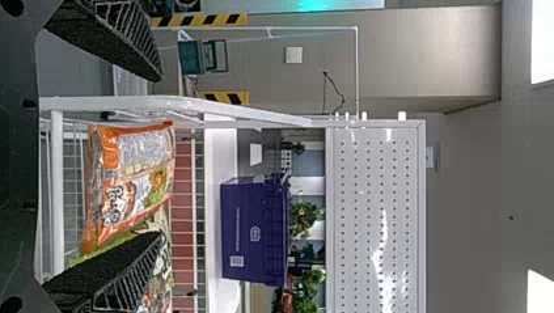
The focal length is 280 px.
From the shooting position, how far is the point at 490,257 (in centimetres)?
221.7

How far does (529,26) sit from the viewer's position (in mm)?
1839

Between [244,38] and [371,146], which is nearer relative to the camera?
[371,146]

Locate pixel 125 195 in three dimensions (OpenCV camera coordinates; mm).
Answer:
(-212, 55, 394)

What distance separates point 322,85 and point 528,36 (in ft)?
4.49

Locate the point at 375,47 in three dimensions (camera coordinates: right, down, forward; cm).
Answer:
(75.3, -83.4, 216.3)

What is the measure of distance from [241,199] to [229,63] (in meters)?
1.31

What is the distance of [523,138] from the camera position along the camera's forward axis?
1895 mm

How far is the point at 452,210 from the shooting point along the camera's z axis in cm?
277.4

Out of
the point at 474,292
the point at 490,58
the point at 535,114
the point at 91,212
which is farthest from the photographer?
the point at 474,292

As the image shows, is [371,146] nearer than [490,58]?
Yes

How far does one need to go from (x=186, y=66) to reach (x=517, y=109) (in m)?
2.23

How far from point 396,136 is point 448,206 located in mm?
2795

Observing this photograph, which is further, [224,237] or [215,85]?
[215,85]

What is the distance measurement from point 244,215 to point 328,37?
1557 millimetres

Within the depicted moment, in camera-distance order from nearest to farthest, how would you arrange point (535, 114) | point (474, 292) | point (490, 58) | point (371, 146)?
1. point (371, 146)
2. point (535, 114)
3. point (490, 58)
4. point (474, 292)

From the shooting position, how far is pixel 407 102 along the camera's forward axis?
2341 mm

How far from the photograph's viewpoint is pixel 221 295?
4.892 ft

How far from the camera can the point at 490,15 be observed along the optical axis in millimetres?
2080

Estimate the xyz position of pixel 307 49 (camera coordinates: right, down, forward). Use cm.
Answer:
(23.8, -84.7, 222.9)

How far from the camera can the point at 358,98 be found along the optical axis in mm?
2190

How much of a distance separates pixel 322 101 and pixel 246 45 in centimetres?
75.6

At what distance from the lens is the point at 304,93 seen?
2270mm
